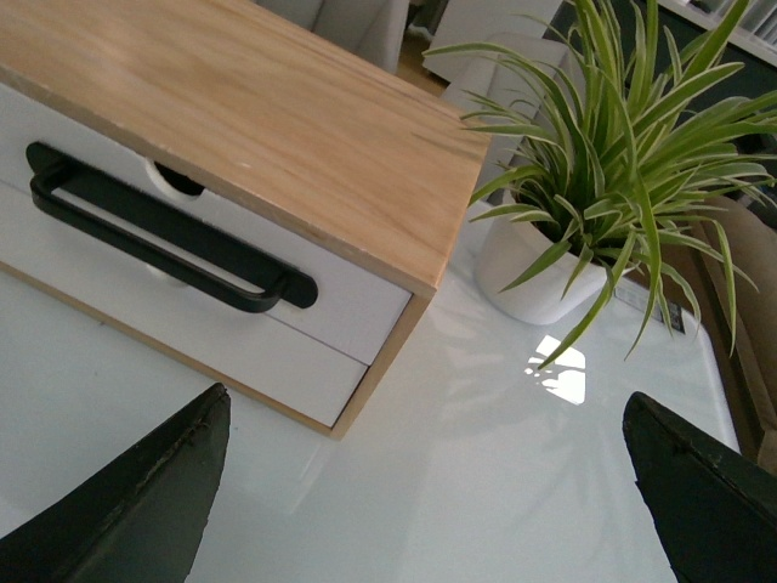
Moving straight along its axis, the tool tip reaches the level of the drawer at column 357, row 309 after 186 millimetres.
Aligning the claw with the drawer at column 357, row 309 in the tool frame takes 28 millimetres left and 90 millimetres down.
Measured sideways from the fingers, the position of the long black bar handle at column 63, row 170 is 209 millimetres left.
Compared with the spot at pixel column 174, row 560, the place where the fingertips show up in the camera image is higher.
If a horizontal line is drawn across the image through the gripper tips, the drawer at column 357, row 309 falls above it.
